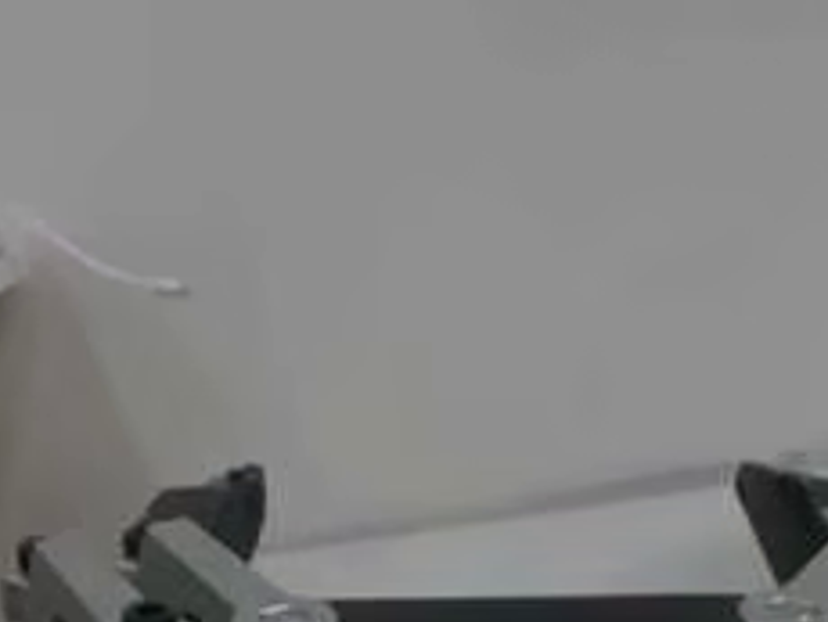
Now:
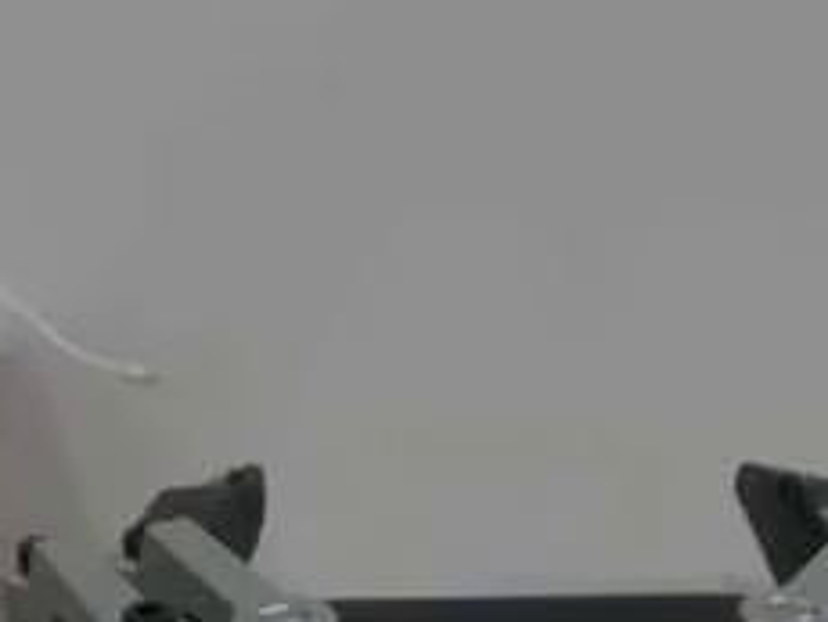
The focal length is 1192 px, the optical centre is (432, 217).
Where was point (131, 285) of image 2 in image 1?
[156, 200]
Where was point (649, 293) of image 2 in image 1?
[691, 166]
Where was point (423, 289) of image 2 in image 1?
[455, 180]
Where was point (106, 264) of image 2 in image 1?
[128, 180]
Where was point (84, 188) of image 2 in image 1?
[99, 104]
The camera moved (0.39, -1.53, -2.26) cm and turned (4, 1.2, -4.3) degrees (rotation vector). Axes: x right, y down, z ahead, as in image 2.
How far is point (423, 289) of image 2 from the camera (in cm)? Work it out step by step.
In image 1: (455, 180)
Lens distortion: small
Without the rotation = (455, 180) rotated by (-4, -1.2, 4.3) degrees = (430, 264)
Disparity in y = 264 - 289 = -25 px
Pixels from centre = 264 - 217 = 47 px
Depth = (focal length · move down - pixels from centre · move ahead) / disparity = (1192 · (-1.53) - 47 · (-2.26)) / (-25) = (-1823.76 - (-106.22)) / (-25) = -1717.54 / (-25) = 68.7 cm
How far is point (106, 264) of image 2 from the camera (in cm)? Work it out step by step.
In image 1: (128, 180)
Lens distortion: small
Without the rotation = (128, 180) rotated by (-4, -1.2, 4.3) degrees = (102, 239)
Disparity in y = 239 - 264 = -25 px
Pixels from centre = 239 - 217 = 22 px
Depth = (focal length · move down - pixels from centre · move ahead) / disparity = (1192 · (-1.53) - 22 · (-2.26)) / (-25) = (-1823.76 - (-49.72)) / (-25) = -1774.04 / (-25) = 71.0 cm
